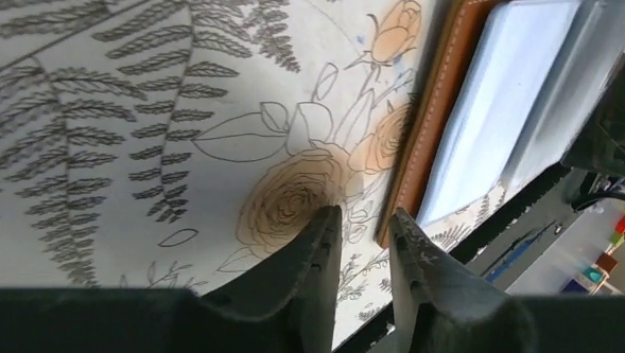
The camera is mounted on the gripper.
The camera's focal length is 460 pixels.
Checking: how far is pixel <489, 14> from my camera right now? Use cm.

Pixel <489, 14> sits about 13.1 centimeters away.

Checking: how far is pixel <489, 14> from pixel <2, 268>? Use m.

Approximately 0.135 meters.

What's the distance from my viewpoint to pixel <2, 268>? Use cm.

Pixel <2, 268> sits about 9.4 centimeters away.

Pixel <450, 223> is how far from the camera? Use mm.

I'd estimate 226 millimeters.

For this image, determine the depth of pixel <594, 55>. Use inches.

Pixel <594, 55> sits about 7.6 inches away.

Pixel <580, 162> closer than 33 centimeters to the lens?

Yep.

